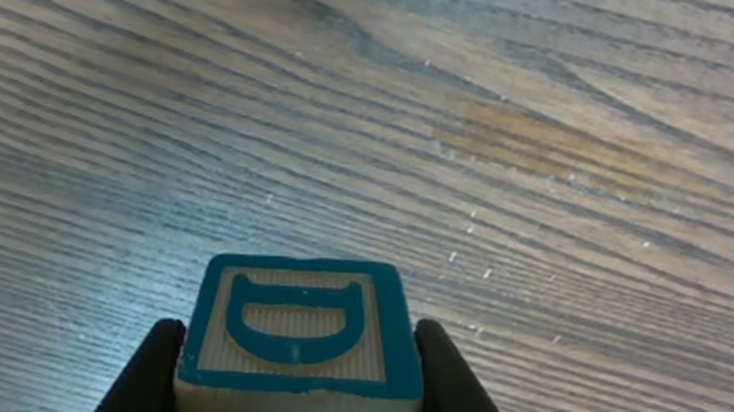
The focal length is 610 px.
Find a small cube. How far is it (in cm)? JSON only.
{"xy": [298, 372], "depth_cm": 7.5}
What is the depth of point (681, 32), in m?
0.162
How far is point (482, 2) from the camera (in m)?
0.159
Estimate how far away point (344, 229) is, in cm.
18.1
